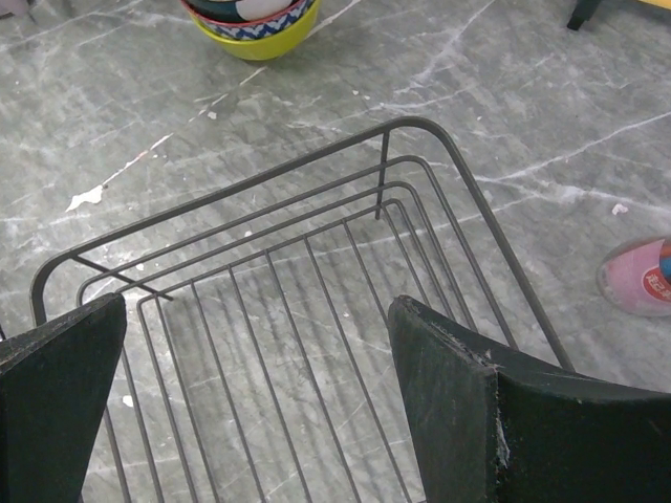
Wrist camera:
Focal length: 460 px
Q: Tell me the along-axis distance from the gripper's tips to the dish rack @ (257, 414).
Options: 71 millimetres | 121 millimetres | 24 millimetres | 41 millimetres
A: 41 millimetres
Q: Is the small pink bottle @ (652, 275) positioned less than 140 millimetres from the arm's fingertips?
Options: No | Yes
A: No
